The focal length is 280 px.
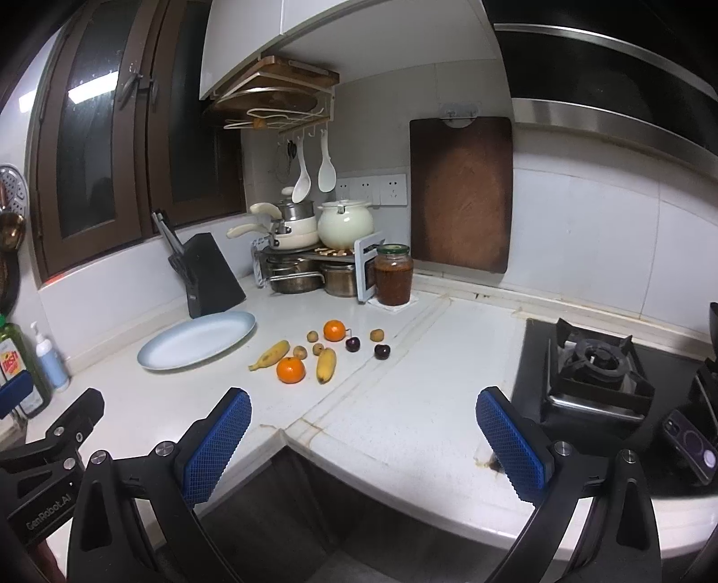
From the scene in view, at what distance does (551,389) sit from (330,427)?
337 mm

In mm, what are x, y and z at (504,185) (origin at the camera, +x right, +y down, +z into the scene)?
(330, -288, 541)

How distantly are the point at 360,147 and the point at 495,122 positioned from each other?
411mm

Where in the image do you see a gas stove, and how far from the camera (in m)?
(597, 372), 0.319 m

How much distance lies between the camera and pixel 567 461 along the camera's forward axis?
5.6 cm

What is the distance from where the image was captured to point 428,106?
57.5 centimetres

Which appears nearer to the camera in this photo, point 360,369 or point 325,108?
point 360,369

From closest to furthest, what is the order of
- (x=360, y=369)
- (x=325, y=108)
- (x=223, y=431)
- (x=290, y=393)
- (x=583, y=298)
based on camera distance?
(x=223, y=431), (x=290, y=393), (x=360, y=369), (x=583, y=298), (x=325, y=108)

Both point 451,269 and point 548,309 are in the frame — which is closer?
point 548,309

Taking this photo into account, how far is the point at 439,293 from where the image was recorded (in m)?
0.773

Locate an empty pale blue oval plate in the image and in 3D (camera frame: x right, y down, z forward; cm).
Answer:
(196, 340), at (-40.1, 7.6, 57.8)

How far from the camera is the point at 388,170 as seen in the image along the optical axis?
72.0 cm

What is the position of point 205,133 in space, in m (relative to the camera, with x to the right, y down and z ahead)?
(-0.527, -0.584, 0.677)

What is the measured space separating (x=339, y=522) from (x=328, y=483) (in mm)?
231

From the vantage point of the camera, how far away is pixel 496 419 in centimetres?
8.8

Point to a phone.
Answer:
[691,444]

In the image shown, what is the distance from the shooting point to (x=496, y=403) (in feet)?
0.303

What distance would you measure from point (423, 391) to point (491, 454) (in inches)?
5.98

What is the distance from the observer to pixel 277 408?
389mm

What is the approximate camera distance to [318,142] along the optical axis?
2.314 feet
